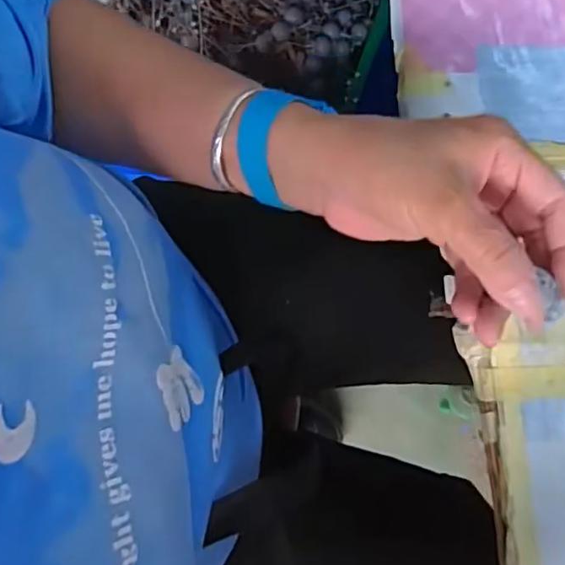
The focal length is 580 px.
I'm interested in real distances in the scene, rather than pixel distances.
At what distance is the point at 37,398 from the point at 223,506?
0.572 feet

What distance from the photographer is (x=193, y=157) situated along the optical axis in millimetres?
333

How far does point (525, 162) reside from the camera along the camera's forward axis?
25.3cm

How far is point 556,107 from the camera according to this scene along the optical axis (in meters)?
0.333

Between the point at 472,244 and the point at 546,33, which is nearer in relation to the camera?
the point at 472,244

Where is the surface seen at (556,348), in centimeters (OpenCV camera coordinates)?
(15.5, 3.6, 32.1)

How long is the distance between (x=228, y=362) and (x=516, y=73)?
257mm

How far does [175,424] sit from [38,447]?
0.074 meters

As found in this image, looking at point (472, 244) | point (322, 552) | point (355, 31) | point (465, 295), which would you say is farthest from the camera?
point (355, 31)

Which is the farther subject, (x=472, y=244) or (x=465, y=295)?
(x=465, y=295)

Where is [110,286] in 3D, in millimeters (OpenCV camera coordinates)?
(-76, -1, 276)

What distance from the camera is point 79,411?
26.2 cm

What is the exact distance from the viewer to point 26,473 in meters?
0.241

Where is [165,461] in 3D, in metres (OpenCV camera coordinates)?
(-0.052, 0.080, 0.295)

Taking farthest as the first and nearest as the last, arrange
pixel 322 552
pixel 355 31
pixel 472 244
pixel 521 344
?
pixel 355 31, pixel 322 552, pixel 521 344, pixel 472 244

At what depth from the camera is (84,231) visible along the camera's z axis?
267 mm

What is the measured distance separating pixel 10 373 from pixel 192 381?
0.132m

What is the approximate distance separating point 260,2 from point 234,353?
47.0cm

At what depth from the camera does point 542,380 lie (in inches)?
12.85

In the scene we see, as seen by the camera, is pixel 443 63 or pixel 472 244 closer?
pixel 472 244

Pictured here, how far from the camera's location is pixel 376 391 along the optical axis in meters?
1.051

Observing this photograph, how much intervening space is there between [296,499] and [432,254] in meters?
0.194

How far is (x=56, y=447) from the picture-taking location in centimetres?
25.1
